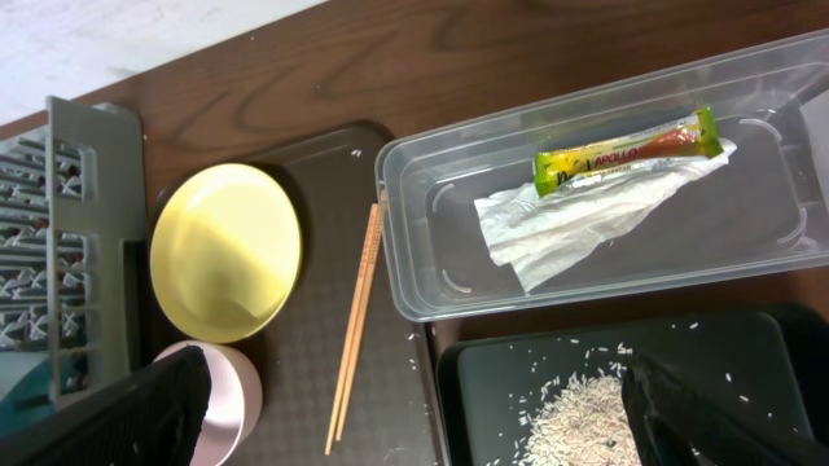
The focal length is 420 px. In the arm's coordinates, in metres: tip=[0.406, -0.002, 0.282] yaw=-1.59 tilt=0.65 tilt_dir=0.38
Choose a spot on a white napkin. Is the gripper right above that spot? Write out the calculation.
White napkin: pixel (545, 232)
Where the gripper would land: (504, 322)
Error right in the image ≈ 0.038 m
Error up in the image ≈ 0.076 m
Image right, in the arm's axes = (cos(yaw), sin(yaw)) = (cos(-1.59), sin(-1.59)) = (-0.019, -1.000)
Image up, in the arm's axes = (-sin(yaw), cos(yaw)) = (1.000, -0.019)
Move = error right × image right + error up × image up = 0.038 × (-0.019, -1.000) + 0.076 × (1.000, -0.019) = (0.075, -0.039) m
Goal = tip + move = (0.406, -0.002) + (0.075, -0.039) = (0.481, -0.041) m
Length of the move = √(0.075² + (-0.039)²) = 0.085 m
Lined up (within 0.02 m)? 0.085 ≥ 0.02, so no
